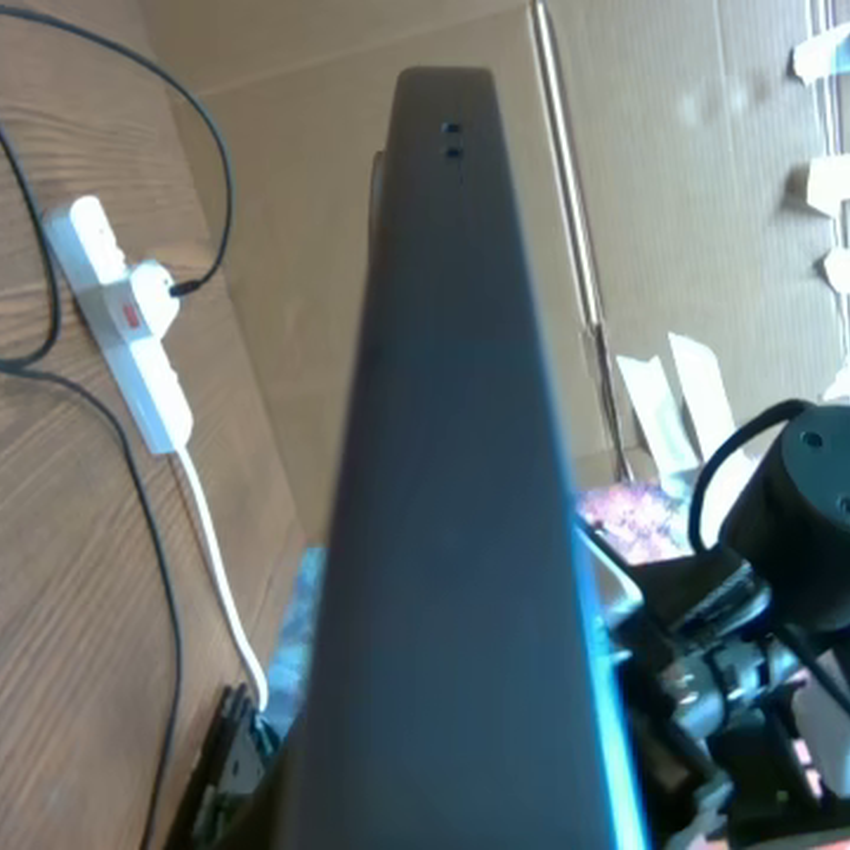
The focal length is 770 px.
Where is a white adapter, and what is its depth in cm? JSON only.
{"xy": [128, 305], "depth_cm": 55.0}
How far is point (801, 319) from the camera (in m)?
0.965
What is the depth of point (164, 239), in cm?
77.6
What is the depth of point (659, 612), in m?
0.212
